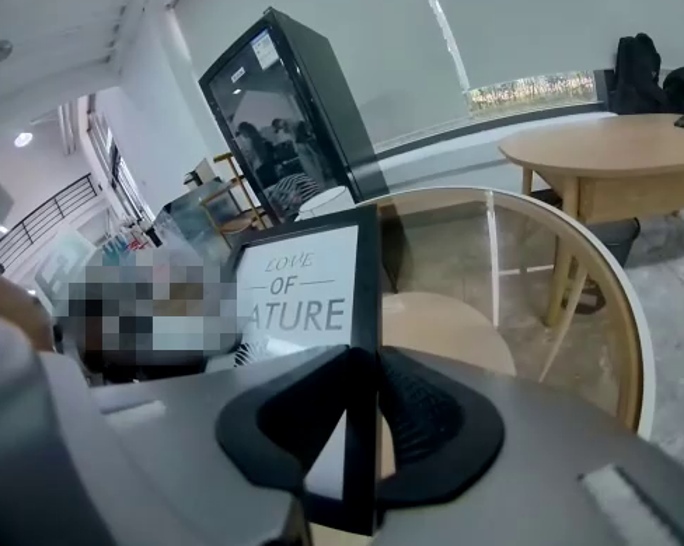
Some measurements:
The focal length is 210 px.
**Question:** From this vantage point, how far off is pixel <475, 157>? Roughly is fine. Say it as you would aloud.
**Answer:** thirty inches

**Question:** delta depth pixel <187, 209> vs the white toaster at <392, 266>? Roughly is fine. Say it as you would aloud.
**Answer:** not in frame

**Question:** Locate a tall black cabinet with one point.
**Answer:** <283, 101>

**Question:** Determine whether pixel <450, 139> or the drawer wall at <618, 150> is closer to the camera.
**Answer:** not in view

